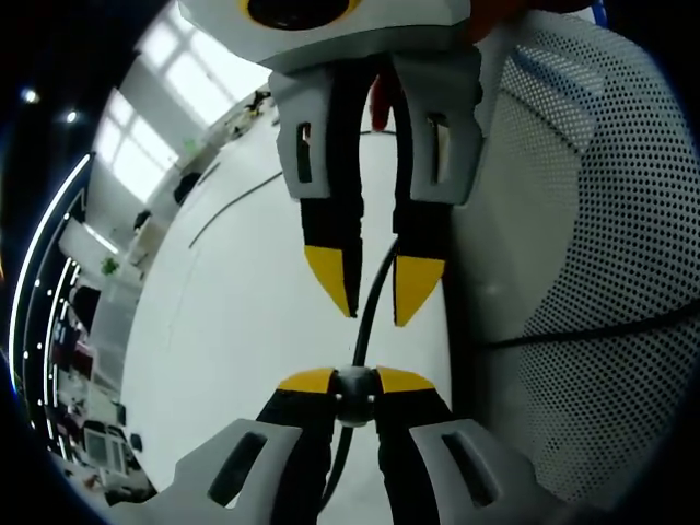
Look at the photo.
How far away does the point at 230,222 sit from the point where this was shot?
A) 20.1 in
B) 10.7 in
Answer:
A
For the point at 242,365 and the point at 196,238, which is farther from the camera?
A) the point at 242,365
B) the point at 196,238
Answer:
B
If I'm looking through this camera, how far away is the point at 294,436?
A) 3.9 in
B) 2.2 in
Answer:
B
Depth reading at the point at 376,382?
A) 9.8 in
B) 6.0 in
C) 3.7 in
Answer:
C
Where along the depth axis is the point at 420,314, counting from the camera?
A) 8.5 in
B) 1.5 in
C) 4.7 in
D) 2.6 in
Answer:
A
